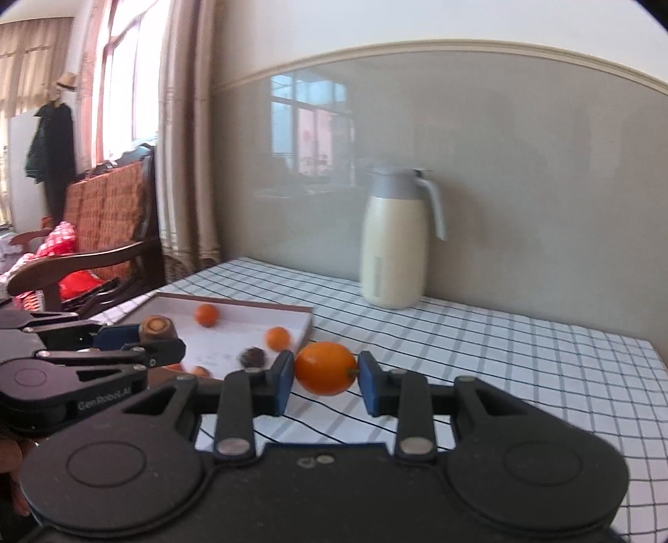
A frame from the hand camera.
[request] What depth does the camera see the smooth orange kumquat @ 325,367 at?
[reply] 13.3 centimetres.
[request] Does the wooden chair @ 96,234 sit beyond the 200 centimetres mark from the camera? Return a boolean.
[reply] False
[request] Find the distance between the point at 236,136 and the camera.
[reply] 83.3 centimetres.
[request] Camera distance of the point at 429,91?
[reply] 53.3 centimetres.
